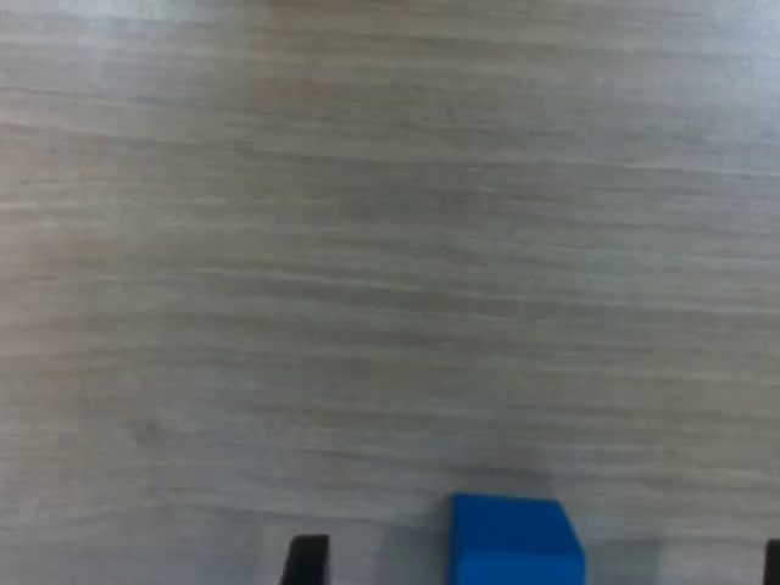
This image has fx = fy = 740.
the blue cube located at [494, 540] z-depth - 15.2 centimeters
